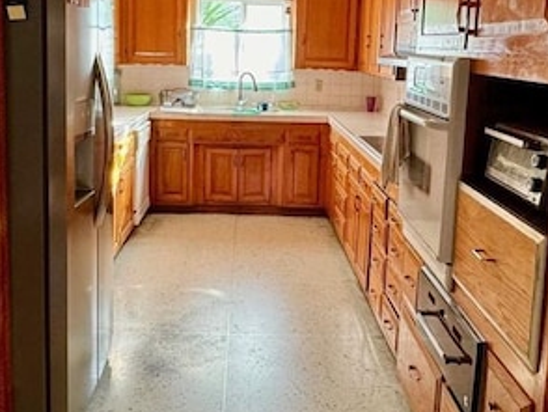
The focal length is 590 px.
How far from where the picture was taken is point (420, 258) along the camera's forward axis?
2288 millimetres

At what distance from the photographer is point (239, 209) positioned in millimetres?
5040

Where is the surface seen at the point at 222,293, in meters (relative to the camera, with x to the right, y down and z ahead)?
(-0.30, 0.50, 3.56)

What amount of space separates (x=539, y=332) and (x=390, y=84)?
3.88 m

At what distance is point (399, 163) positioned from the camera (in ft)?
7.78

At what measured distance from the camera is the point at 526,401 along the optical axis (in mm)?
1493

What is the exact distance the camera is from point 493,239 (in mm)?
1616

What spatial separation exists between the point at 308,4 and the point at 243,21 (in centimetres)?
60

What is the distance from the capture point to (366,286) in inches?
137

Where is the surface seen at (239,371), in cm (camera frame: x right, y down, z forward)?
(-16, 73, 277)

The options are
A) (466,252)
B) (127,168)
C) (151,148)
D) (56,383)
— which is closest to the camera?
(466,252)

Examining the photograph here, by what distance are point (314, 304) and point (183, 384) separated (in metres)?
1.05

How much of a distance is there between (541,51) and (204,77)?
13.4 ft

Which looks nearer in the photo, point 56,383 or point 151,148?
point 56,383

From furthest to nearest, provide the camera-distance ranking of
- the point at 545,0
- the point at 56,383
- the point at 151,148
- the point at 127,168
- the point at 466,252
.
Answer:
the point at 151,148 → the point at 127,168 → the point at 56,383 → the point at 466,252 → the point at 545,0

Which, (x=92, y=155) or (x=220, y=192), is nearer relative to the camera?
(x=92, y=155)

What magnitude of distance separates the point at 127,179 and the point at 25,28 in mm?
2248

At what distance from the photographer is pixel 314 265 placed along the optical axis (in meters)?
4.04

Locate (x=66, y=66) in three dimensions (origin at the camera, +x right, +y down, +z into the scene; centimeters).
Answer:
(-70, -47, 192)

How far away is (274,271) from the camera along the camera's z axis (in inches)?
154

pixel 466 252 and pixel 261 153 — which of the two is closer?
pixel 466 252

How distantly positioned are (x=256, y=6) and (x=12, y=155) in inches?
139

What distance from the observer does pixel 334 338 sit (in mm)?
3116
